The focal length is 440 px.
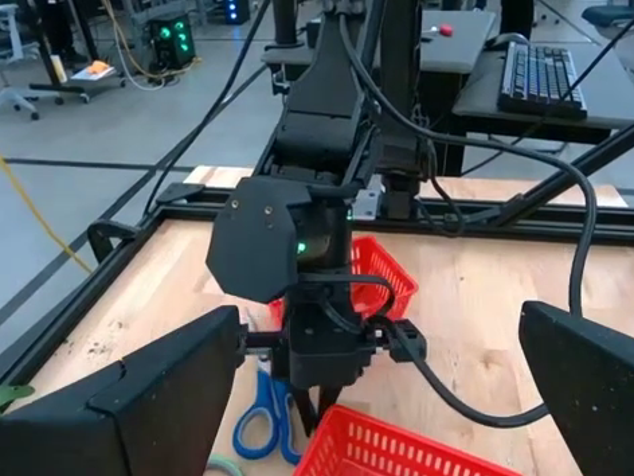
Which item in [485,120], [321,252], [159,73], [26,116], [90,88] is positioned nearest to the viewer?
[321,252]

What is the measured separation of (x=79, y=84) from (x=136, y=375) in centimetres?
456.0

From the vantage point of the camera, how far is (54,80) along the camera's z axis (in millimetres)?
3782

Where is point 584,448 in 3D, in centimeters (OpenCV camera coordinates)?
(5.2, 4.0, 8.0)

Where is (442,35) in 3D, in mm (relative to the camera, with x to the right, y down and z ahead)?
(293, -470, 997)

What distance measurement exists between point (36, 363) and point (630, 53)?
16.465 feet

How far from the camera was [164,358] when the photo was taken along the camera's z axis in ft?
0.251

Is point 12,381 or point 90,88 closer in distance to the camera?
point 12,381

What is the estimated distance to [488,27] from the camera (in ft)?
3.423

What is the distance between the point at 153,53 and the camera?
175.42 inches

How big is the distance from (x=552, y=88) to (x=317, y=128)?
70.2cm

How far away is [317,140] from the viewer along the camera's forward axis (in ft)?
1.031

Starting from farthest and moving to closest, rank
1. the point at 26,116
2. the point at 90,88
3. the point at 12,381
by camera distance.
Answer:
1. the point at 90,88
2. the point at 26,116
3. the point at 12,381

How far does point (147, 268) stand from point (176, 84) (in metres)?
4.116

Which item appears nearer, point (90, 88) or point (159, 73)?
point (90, 88)

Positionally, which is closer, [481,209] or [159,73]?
[481,209]

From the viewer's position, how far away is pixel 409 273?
0.558m

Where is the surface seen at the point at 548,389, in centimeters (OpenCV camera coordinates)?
(5.0, 3.3, 9.1)

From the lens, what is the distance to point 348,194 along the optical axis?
298 millimetres

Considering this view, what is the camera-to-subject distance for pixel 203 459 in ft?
0.283

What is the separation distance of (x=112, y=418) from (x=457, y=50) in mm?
978

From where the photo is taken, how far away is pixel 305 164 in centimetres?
32.4

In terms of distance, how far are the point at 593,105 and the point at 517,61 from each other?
225 millimetres
